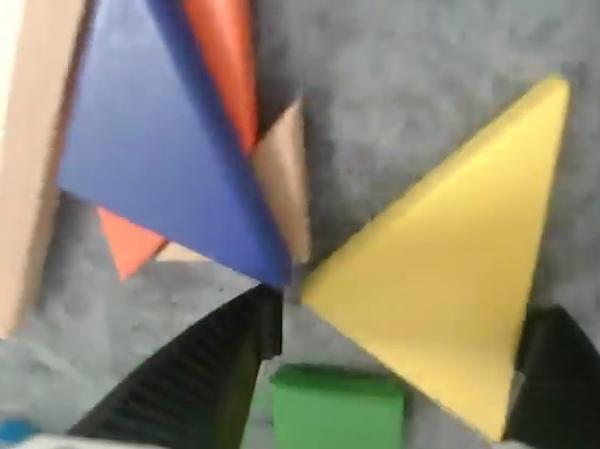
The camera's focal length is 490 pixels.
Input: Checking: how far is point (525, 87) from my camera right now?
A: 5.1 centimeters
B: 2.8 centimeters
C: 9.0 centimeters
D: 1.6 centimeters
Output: C: 9.0 centimeters
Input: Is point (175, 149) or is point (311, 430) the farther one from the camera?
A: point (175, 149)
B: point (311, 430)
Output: B: point (311, 430)
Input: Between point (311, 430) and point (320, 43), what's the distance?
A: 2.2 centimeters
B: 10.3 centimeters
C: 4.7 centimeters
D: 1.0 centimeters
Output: B: 10.3 centimeters
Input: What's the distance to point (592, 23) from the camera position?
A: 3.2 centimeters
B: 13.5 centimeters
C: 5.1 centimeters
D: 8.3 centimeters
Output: D: 8.3 centimeters
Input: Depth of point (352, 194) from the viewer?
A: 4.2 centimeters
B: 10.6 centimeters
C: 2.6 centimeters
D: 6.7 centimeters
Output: B: 10.6 centimeters
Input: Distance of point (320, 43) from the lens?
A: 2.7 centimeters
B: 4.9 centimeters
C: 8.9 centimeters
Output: C: 8.9 centimeters
